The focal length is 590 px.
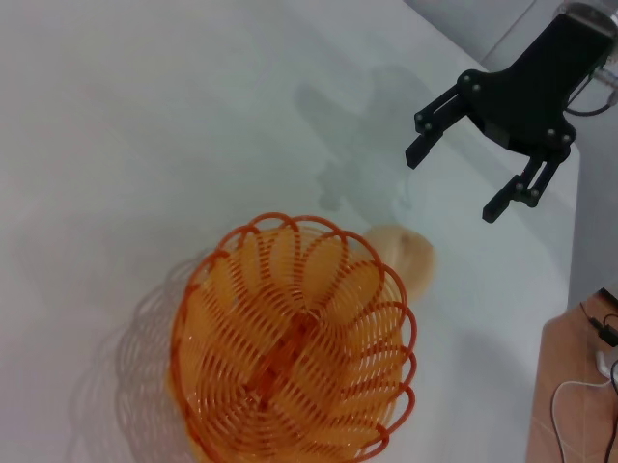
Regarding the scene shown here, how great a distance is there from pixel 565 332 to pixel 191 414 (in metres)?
1.824

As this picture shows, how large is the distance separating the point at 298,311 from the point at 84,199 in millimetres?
146

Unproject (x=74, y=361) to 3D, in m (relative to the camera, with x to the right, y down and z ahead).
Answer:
(-0.116, 0.065, 0.303)

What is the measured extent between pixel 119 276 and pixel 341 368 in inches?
5.52

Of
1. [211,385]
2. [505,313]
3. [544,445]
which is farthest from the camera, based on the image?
[544,445]

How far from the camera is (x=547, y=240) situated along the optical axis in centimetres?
58.0

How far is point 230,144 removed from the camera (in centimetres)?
43.3

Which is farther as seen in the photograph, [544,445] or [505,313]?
[544,445]

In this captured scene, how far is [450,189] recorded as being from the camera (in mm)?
543

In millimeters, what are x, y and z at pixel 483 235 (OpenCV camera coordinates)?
(162, 2, 529)

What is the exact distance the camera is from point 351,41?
0.592m

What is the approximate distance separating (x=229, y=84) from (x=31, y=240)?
20.7 cm

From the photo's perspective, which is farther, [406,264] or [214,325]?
[406,264]

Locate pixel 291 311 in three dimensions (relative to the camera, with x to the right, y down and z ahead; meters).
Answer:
(-0.007, 0.048, 0.362)

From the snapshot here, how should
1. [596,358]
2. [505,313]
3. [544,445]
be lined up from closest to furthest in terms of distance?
[505,313], [544,445], [596,358]

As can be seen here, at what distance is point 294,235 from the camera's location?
0.372 meters

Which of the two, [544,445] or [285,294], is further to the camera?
[544,445]

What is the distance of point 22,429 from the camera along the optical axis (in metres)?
0.275

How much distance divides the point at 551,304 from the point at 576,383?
141.3 centimetres

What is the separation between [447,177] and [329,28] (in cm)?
18.9

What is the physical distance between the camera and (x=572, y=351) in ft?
5.999

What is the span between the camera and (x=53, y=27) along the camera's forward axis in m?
0.413

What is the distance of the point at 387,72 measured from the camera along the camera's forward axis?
1.945 feet
